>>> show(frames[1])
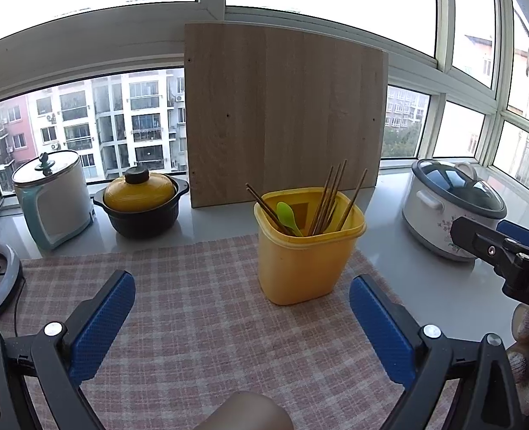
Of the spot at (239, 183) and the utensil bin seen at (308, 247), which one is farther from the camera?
It would be the spot at (239, 183).
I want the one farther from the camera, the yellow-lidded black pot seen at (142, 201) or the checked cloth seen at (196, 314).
I think the yellow-lidded black pot.
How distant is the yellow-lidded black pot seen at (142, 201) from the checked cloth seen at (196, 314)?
My estimate is 22.8 centimeters.
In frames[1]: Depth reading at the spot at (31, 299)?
29.4 centimeters.
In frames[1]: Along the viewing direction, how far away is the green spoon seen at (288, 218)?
35.9 centimeters or so.
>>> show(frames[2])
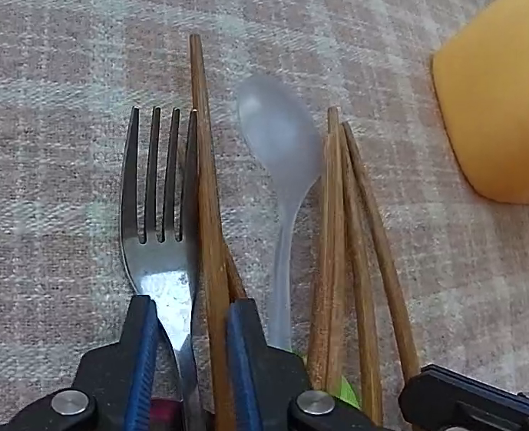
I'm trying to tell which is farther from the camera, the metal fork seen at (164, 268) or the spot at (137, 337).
Looks like the metal fork seen at (164, 268).
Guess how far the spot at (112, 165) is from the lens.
13.4 centimeters from the camera.
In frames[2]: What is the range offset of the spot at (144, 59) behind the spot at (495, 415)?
2.0 centimeters farther.
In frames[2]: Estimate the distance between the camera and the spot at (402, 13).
24.7 centimeters, roughly.
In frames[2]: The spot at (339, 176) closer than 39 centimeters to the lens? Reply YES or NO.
YES
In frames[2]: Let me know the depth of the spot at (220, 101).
About 16.1 centimeters.
